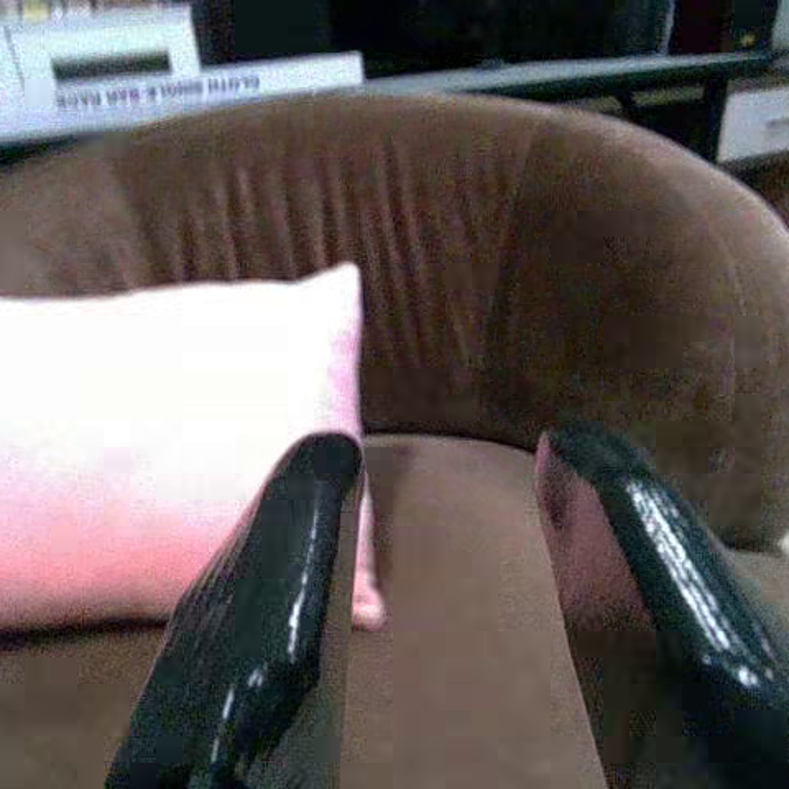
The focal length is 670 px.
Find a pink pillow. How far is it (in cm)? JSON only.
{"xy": [69, 451], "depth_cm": 45.6}
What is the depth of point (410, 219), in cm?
71.2
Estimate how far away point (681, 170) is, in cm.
59.9
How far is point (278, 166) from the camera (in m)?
0.728
